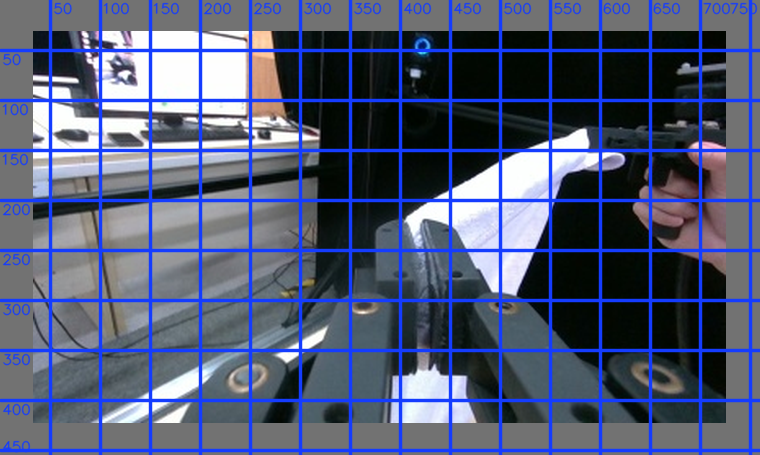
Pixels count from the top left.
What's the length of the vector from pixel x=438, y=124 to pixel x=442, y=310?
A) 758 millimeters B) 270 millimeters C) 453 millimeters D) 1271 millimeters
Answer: D
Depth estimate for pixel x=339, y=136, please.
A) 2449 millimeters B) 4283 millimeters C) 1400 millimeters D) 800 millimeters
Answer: C
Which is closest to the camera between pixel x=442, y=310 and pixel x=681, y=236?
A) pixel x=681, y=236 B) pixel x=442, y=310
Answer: B
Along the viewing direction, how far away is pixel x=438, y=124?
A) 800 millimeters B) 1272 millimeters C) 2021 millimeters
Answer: B
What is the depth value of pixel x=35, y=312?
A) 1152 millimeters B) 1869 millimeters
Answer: A
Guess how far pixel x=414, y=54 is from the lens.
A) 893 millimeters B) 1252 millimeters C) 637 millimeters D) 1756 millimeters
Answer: B
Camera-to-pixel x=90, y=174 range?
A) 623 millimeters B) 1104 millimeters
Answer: B
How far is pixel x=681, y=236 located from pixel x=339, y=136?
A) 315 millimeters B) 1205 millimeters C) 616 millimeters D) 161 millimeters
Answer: B
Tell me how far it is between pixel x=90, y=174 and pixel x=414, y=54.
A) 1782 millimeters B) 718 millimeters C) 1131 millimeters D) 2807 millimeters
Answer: C
